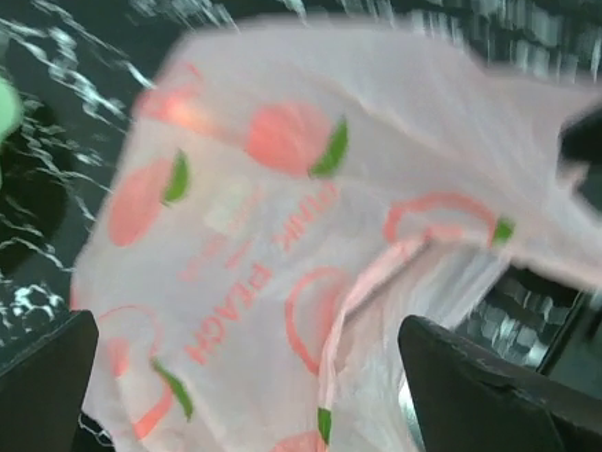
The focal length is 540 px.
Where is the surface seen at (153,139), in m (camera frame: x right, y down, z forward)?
(-0.111, -0.065, 0.396)

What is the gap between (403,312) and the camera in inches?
13.36

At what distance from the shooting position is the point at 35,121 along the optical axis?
0.487 meters

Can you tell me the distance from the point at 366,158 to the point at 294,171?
0.163 feet

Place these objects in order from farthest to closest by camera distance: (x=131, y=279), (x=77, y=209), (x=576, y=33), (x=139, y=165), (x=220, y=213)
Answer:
(x=576, y=33), (x=77, y=209), (x=139, y=165), (x=220, y=213), (x=131, y=279)

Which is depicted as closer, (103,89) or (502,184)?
(502,184)

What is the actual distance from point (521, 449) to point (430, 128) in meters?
0.273

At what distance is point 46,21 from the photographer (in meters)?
0.514

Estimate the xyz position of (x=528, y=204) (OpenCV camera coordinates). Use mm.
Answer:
(132, -12, 325)

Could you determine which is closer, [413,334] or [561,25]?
[413,334]

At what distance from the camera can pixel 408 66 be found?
13.66 inches

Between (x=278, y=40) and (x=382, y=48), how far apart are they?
77mm

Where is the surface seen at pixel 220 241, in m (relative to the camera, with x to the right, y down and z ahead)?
(-0.052, 0.010, 0.344)

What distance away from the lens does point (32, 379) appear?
105mm

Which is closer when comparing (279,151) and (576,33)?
(279,151)

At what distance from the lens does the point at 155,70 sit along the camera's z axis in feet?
1.635

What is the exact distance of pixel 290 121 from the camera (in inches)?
15.18

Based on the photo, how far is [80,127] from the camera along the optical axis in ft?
1.590

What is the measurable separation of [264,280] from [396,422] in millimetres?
115

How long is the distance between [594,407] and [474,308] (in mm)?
364

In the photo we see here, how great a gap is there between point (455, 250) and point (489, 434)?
0.258 meters

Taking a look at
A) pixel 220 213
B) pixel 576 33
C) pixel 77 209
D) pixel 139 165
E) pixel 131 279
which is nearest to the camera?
pixel 131 279

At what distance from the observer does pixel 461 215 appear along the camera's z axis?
346 millimetres
